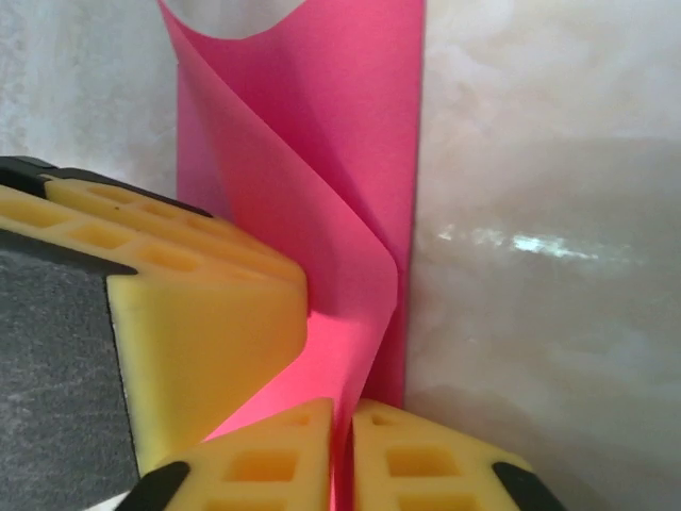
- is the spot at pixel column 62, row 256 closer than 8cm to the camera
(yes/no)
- yes
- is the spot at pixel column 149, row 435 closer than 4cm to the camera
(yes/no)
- no
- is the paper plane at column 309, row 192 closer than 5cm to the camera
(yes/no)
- no
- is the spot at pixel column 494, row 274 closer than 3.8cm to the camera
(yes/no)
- no
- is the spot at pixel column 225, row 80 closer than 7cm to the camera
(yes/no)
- no
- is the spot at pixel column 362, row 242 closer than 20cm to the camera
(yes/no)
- yes
